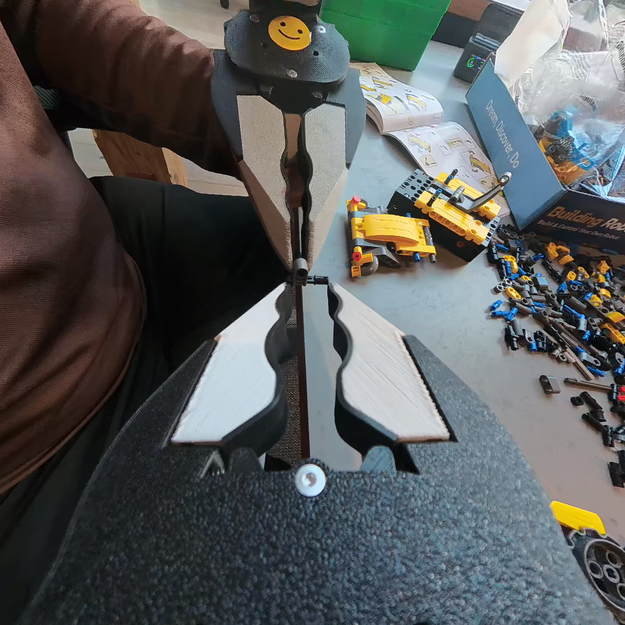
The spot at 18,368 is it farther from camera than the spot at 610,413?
Nope
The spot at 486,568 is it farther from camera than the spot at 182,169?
Nope
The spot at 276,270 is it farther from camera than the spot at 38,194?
Yep
